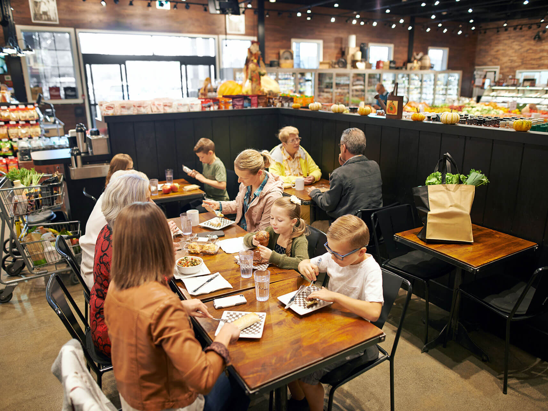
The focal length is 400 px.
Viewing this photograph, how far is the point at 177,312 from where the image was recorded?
1.35 m

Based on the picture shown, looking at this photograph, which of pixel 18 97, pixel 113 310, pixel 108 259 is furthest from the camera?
pixel 18 97

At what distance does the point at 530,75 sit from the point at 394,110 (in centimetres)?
1245

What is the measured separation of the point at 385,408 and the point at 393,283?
0.87 meters

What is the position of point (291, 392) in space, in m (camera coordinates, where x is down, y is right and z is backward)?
(1.08, 0.10, -2.28)

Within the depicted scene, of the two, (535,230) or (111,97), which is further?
(111,97)

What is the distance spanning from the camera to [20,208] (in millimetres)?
3765

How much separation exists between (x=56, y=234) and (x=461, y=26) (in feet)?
50.4

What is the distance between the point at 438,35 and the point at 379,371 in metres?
14.9

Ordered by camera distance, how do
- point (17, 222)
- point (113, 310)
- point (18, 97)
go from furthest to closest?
point (18, 97) > point (17, 222) > point (113, 310)

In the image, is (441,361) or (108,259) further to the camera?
(441,361)

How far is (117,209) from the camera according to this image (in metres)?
2.26

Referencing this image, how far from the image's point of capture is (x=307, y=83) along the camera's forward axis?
11.4 meters

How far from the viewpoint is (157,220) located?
1.45 m

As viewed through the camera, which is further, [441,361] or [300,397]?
[441,361]

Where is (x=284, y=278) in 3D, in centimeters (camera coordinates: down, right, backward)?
(41, 6, -222)

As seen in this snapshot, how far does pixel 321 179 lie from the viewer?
4.88 m

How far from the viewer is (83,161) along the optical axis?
477cm

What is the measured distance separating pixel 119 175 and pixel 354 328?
2164mm

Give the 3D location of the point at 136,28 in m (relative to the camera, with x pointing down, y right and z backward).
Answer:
(-4.56, -3.54, -10.30)

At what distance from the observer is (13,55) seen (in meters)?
8.76

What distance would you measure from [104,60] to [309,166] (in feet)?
25.4

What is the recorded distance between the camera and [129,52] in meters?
10.5
